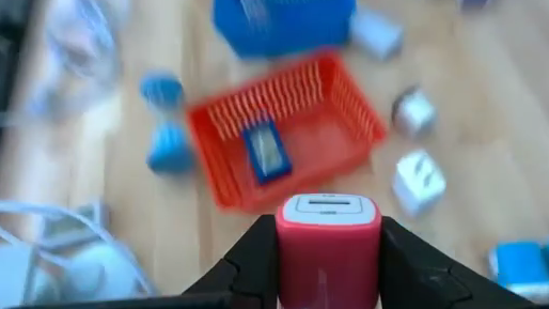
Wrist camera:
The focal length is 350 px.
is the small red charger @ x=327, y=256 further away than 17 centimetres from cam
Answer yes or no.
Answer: no
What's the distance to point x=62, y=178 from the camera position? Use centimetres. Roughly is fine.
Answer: 39 centimetres
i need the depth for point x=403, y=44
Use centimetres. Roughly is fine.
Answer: 39 centimetres
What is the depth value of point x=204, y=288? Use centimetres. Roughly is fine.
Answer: 6 centimetres
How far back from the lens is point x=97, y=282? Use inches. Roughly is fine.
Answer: 12 inches
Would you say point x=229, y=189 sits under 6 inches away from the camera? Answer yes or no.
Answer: no
